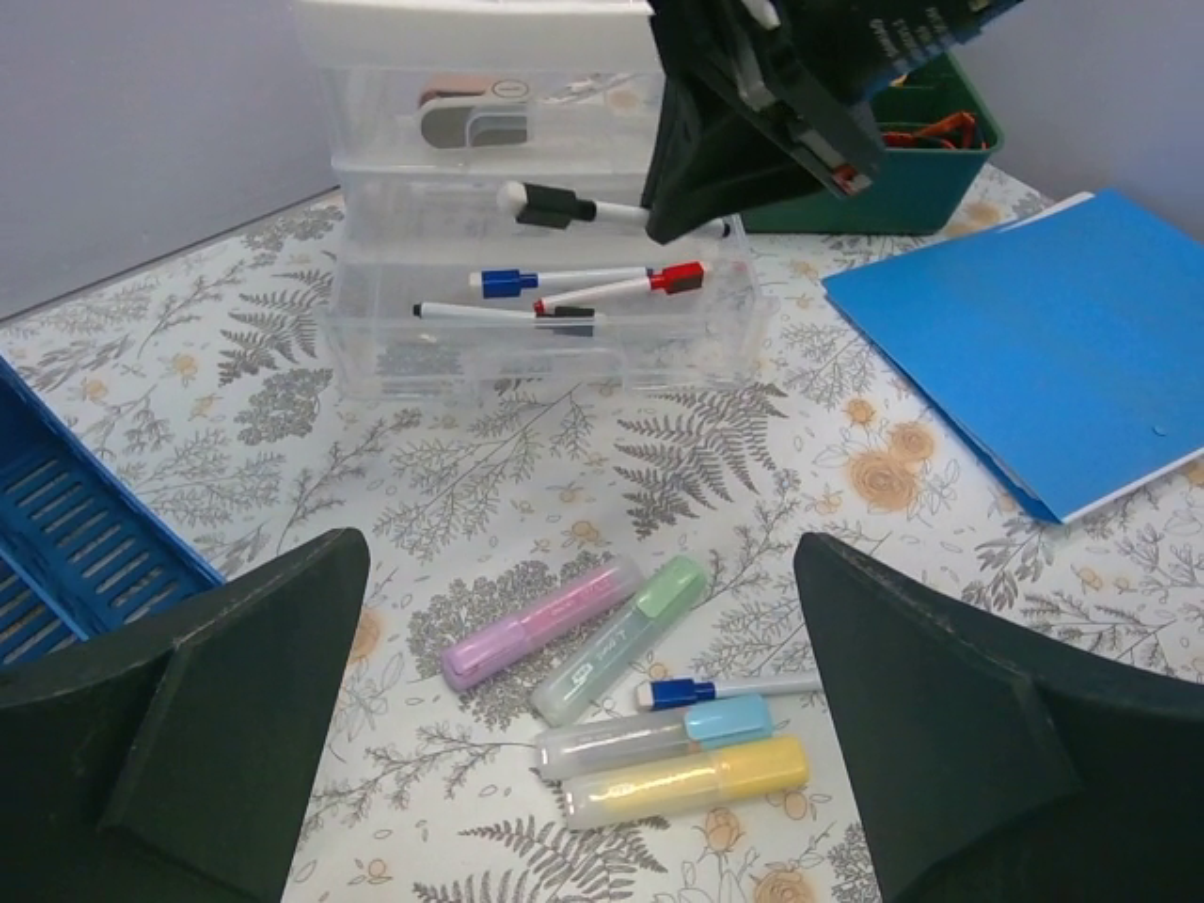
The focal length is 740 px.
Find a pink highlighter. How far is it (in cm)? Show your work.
Position in the image: (520, 634)
Edges: (445, 675), (639, 567)
Size in the image = √((639 - 445)² + (675 - 567)²) = 222 px
Actual size ≈ 11.9 cm
Distance = focal length × actual size / size in the image = 740 × 11.9 / 222 = 39.7 cm
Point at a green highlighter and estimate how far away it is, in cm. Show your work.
Position in the image: (680, 584)
Edges: (543, 715), (700, 566)
Size in the image = √((700 - 543)² + (715 - 566)²) = 216 px
Actual size ≈ 11.6 cm
Distance = focal length × actual size / size in the image = 740 × 11.6 / 216 = 39.7 cm
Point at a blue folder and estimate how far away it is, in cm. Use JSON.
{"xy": [1050, 333], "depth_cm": 53.9}
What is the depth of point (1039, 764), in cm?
7.1
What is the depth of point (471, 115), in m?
0.399
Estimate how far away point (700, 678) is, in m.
0.392
